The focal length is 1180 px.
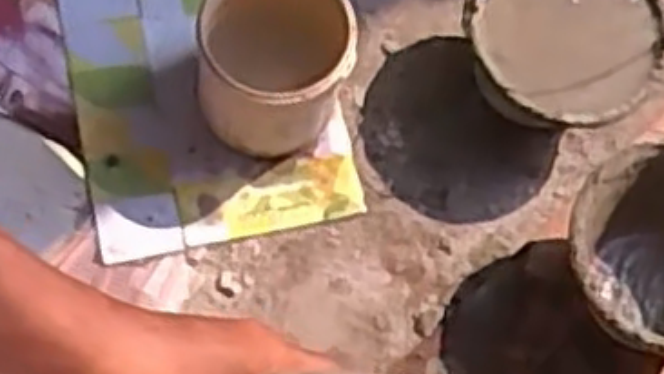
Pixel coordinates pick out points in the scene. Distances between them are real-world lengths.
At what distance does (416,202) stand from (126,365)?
3.438 ft

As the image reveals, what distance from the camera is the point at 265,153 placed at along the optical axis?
56.45 inches

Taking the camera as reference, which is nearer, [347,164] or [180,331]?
[180,331]

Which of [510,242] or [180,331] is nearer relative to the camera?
[180,331]

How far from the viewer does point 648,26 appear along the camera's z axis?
1.403 metres

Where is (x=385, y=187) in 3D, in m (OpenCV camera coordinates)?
(0.066, 0.001, 1.461)

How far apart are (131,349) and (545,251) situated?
106.8 cm

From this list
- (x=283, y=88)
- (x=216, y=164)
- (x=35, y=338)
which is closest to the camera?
(x=35, y=338)

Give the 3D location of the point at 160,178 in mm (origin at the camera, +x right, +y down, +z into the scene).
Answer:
(-210, -10, 1445)

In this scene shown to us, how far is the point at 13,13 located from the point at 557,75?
2.153 feet

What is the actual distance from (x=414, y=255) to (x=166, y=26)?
42.4 centimetres

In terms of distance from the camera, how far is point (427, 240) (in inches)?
57.23

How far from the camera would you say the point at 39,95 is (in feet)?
4.664

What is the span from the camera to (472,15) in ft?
4.529

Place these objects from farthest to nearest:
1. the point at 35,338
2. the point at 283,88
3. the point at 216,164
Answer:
1. the point at 216,164
2. the point at 283,88
3. the point at 35,338

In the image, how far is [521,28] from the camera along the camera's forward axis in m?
1.394

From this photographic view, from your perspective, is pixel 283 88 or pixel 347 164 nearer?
pixel 283 88

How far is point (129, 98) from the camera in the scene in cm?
146.9

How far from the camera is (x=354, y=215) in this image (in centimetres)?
144.7

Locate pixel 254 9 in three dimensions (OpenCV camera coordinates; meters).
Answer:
(-0.089, -0.203, 1.349)

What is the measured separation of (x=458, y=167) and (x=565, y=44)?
20.7cm

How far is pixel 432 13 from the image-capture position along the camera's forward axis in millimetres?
1547

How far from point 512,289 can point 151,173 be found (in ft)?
1.520
